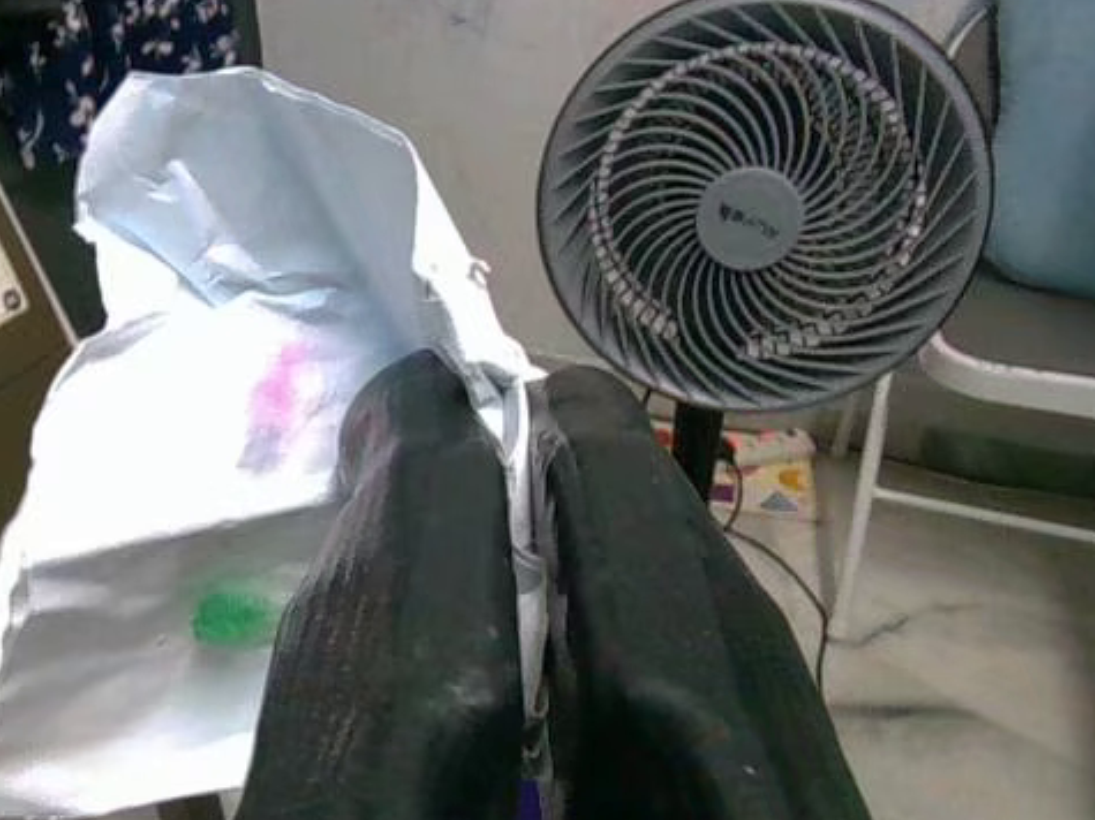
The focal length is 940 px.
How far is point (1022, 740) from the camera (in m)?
1.022
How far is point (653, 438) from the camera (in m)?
0.081
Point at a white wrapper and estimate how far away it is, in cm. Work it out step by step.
Pixel: (233, 537)
Edge pixels: (195, 794), (348, 108)
Span in the image = sqrt((348 - 195)^2 + (794 - 108)^2) = 703 px
Actual span ≈ 8.0 cm
Distance = focal length * actual span / span in the image = 940 * 8.0 / 703 = 10.7 cm
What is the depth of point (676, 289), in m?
0.598
